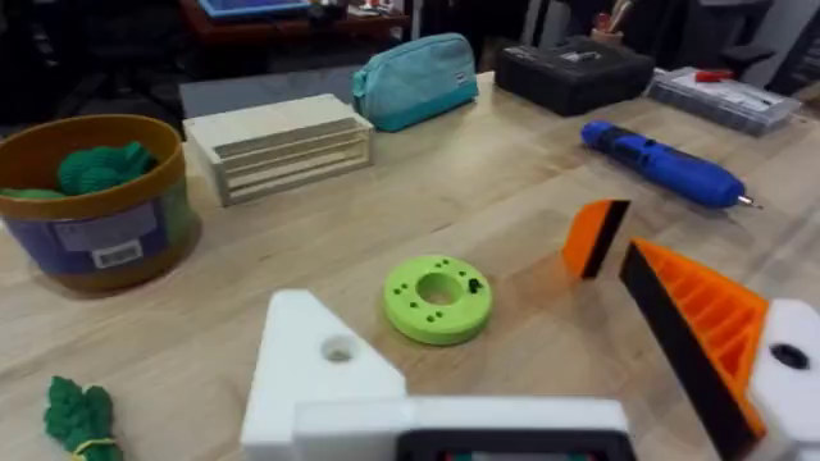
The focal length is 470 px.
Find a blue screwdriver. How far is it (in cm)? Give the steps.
Pixel: (660, 161)
Opposite edges: (663, 187), (678, 150)
Size in the image = sqrt((678 - 663)**2 + (187 - 150)**2) = 40 px
Real size ~ 4.6 cm
Depth = focal length * real size / size in the image = 470 * 4.6 / 40 = 54.0 cm
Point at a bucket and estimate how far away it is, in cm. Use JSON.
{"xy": [89, 204], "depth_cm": 32.2}
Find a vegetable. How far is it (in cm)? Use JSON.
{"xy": [78, 416], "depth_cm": 27.3}
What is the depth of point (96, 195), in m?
0.322
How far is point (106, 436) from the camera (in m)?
0.274
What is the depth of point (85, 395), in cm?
29.1
